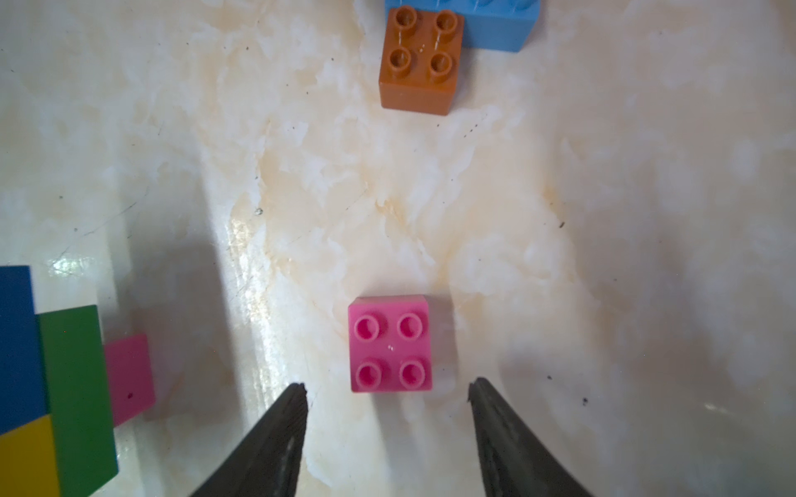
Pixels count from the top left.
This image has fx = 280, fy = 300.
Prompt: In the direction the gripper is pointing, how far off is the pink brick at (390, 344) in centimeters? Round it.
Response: 2 centimetres.

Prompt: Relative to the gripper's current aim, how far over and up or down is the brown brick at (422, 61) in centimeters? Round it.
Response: Right 1 centimetre; up 10 centimetres.

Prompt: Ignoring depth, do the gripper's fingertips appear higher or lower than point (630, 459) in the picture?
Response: The gripper's fingertips are higher in the picture.

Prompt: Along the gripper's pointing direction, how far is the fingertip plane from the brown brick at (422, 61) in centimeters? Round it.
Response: 7 centimetres.

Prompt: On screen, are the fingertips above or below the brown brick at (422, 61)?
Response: In the 2D image, the fingertips are below the brown brick at (422, 61).

